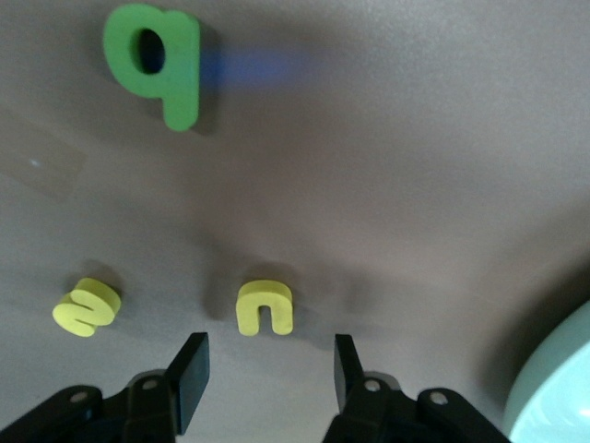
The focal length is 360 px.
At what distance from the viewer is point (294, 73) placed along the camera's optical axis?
11.0 cm

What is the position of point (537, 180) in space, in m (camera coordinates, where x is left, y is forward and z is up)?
(-0.089, 0.130, 0.016)

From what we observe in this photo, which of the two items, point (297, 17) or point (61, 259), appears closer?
point (297, 17)

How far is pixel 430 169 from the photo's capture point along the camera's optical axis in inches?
5.00

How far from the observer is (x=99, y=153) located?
0.120 m

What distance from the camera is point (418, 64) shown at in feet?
0.361

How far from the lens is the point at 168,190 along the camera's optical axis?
0.418 ft

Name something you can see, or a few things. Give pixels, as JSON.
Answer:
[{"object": "green plate", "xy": [558, 392]}]

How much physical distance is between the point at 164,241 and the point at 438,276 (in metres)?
0.112

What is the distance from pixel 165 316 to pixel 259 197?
0.072m

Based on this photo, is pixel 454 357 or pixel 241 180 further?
pixel 454 357

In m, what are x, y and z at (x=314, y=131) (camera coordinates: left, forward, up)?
(-0.006, 0.119, 0.030)

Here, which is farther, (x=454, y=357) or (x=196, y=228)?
(x=454, y=357)

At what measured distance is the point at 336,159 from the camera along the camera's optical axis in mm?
124

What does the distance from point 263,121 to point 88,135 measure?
0.058 metres

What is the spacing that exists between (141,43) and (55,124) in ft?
0.134

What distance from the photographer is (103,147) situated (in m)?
0.119

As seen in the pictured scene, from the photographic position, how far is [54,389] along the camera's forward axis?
177mm
